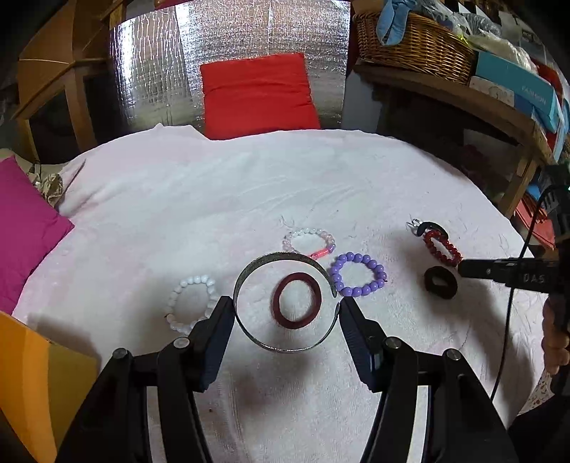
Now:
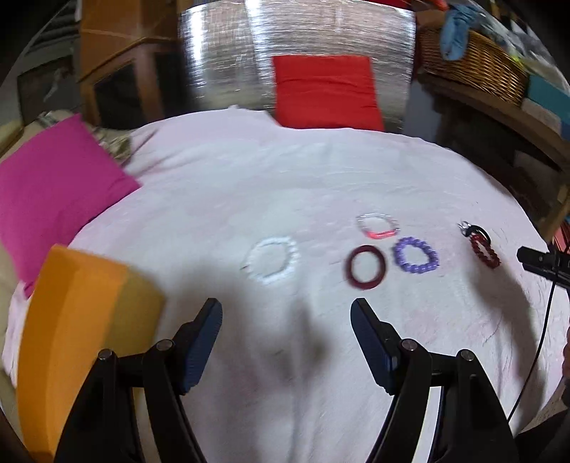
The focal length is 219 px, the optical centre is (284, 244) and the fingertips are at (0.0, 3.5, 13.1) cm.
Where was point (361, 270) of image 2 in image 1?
[292, 304]
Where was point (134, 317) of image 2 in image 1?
[70, 386]
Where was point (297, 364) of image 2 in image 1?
[230, 424]
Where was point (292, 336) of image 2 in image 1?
[220, 393]
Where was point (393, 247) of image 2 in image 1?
[328, 269]
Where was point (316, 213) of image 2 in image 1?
[236, 241]
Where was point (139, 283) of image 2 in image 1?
[67, 353]
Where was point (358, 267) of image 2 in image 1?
[287, 301]
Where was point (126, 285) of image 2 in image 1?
[51, 362]
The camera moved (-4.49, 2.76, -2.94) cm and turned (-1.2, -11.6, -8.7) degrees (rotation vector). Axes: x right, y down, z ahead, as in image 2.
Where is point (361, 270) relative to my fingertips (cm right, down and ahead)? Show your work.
Same point in image 1: (292, 304)
Lens distortion: too large to triangulate
Depth by eye ≈ 22.0 cm
Right of the camera ≈ 8.1 cm
Down from the camera ≈ 2.7 cm
From the fingertips = (right, down, depth) - fingertips = (8.1, 2.7, 22.0) - (0.0, 3.5, 13.1) = (8.1, -0.8, 8.9) cm
Would closing now pinch that exact spot? no
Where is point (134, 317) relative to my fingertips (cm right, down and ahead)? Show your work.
Same point in image 1: (70, 386)
Lens distortion: too large to triangulate
Depth by eye ≈ 14.6 cm
Right of the camera ≈ -12.8 cm
Down from the camera ≈ 6.2 cm
From the fingertips = (right, down, depth) - fingertips = (-12.8, 6.2, 14.6) - (0.0, 3.5, 13.1) = (-12.8, 2.7, 1.5) cm
Would closing now pinch that exact spot? no
